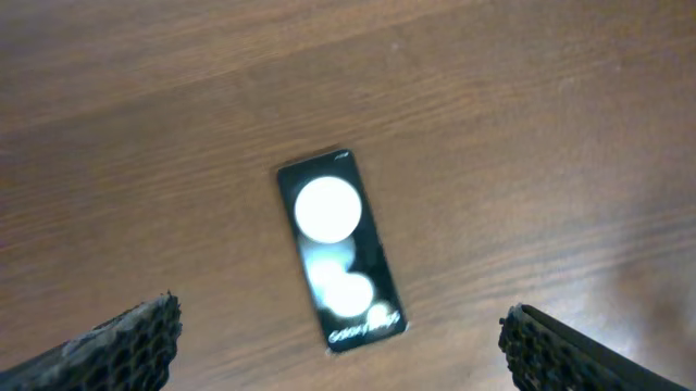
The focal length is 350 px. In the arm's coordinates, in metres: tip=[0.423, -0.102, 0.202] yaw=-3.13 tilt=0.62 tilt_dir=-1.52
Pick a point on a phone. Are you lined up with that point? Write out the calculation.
Phone: at (361, 315)
Spot straight below the gripper: (353, 275)
Gap right in the image ≈ 0.007 m
Gap up in the image ≈ -0.033 m
Image right, in the arm's axes = (cos(yaw), sin(yaw)) = (cos(-3.13), sin(-3.13)) = (-1.000, -0.012)
Image up, in the arm's axes = (-sin(yaw), cos(yaw)) = (0.012, -1.000)
Move = gap right × image right + gap up × image up = 0.007 × (-1.000, -0.012) + (-0.033) × (0.012, -1.000) = (-0.007, 0.033) m
New position = tip + move = (0.423, -0.102) + (-0.007, 0.033) = (0.416, -0.069) m
Distance to move = √((-0.007)² + 0.033²) = 0.034 m
Lined up (within 0.02 m)? 0.034 ≥ 0.02, so no
